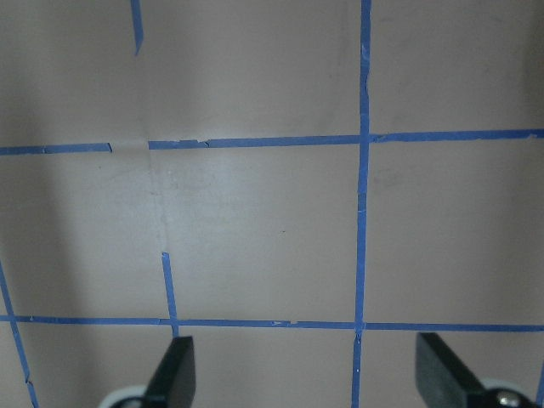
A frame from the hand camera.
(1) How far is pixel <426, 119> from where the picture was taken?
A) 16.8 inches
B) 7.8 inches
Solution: A
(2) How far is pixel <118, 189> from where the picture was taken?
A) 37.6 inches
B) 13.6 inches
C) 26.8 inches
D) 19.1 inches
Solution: D
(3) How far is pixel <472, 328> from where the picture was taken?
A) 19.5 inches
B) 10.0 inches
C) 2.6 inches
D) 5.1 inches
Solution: A
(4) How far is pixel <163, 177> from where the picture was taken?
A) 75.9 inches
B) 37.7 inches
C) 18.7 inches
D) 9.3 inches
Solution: C
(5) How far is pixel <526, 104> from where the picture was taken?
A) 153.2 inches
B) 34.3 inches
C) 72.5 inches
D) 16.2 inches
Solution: D
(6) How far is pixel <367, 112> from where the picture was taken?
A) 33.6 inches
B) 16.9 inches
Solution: B
